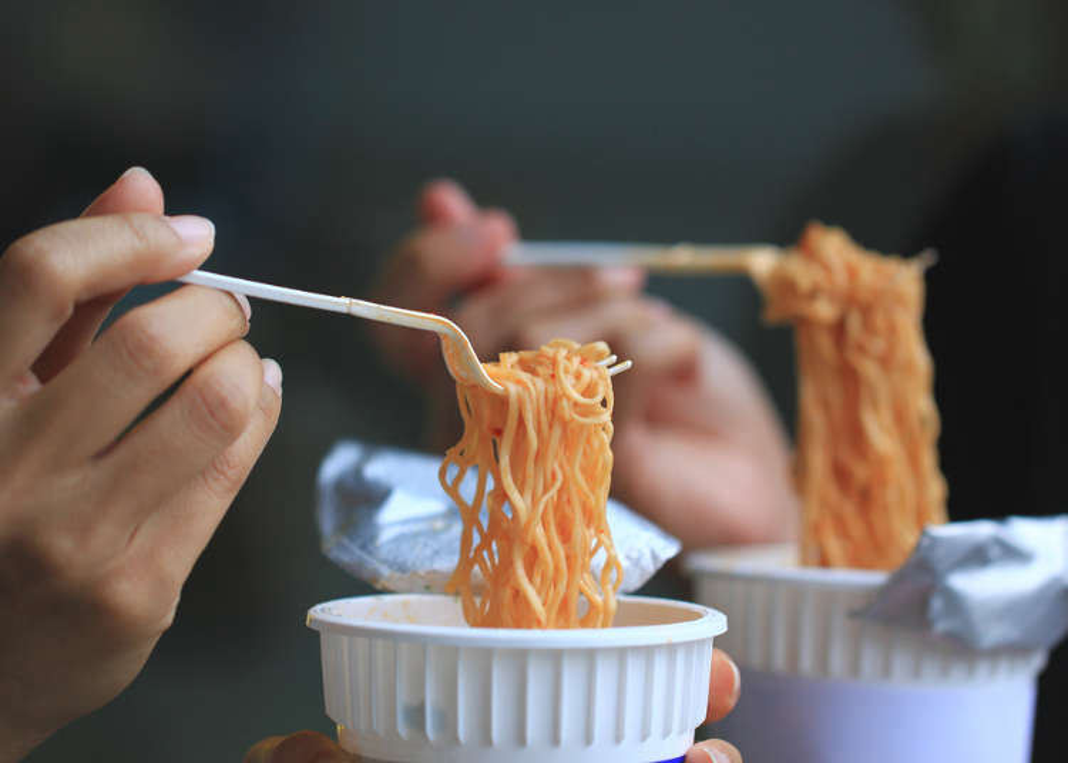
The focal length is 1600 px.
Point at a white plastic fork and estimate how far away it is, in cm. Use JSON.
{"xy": [379, 313], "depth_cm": 36.2}
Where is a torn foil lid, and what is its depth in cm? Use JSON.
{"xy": [426, 521], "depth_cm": 44.6}
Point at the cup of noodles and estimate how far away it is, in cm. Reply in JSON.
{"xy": [513, 682], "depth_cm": 34.2}
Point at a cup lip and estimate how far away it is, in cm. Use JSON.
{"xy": [526, 637], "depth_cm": 34.0}
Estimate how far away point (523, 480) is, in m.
0.397
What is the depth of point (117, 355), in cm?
33.1
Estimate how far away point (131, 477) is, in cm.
33.8
